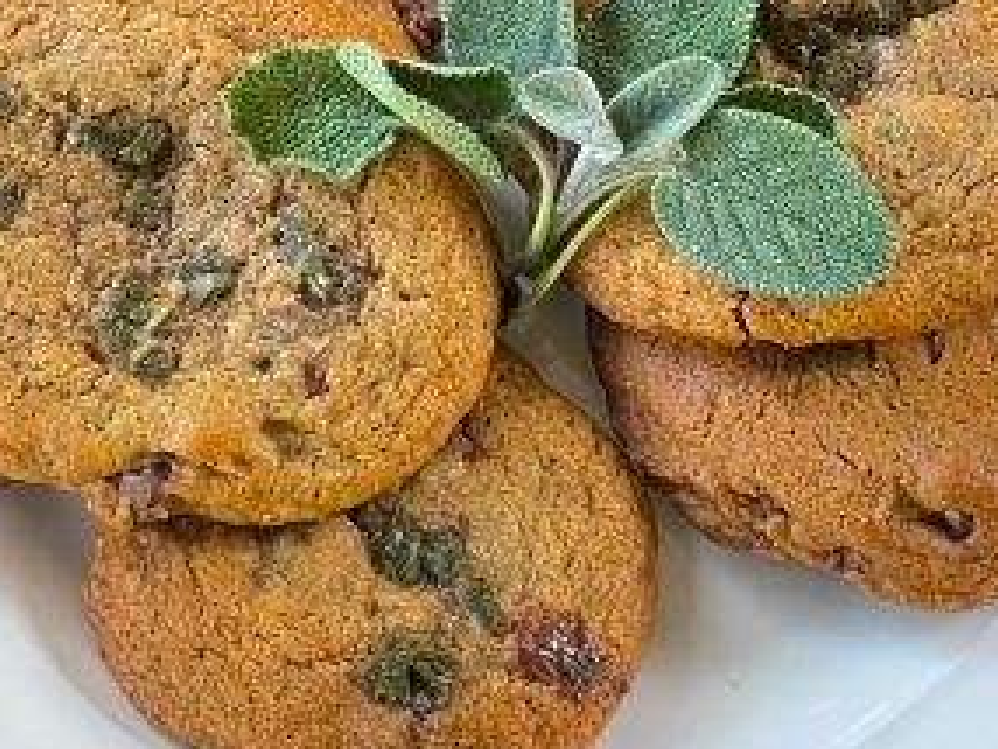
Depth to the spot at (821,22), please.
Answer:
549 mm
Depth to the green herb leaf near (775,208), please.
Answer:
513 mm
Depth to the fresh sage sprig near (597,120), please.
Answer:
523 mm
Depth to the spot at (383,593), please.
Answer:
519 mm
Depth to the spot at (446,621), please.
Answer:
518 mm
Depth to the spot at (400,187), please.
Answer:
533 mm
